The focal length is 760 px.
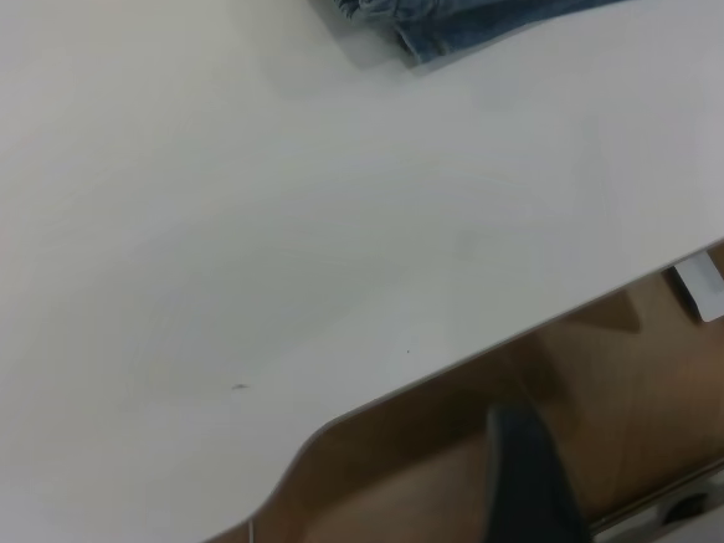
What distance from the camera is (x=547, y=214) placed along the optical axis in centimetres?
41.3

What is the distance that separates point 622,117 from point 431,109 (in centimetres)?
11.0

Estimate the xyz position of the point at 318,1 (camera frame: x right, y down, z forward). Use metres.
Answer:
(-0.026, -0.160, 0.457)

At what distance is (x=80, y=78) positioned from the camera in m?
0.433

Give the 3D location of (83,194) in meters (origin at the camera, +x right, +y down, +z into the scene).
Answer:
(-0.148, -0.041, 0.410)

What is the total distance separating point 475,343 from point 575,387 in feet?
2.004

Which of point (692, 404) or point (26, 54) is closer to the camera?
point (26, 54)

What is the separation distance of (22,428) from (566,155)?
31.5cm

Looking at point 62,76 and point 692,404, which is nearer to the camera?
point 62,76

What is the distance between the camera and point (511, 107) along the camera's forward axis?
43.7cm

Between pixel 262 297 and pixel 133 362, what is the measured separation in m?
0.071

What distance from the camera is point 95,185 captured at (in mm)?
411

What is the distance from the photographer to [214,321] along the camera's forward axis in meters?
0.387

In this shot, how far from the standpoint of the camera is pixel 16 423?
1.206 ft

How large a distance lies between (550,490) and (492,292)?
302 millimetres

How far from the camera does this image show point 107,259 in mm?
397

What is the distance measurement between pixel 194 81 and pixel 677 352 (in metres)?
0.754

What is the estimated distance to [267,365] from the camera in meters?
0.379

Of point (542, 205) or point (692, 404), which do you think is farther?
point (692, 404)

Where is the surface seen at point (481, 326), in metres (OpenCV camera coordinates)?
(0.061, 0.028, 0.388)

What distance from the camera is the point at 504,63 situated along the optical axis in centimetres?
44.8
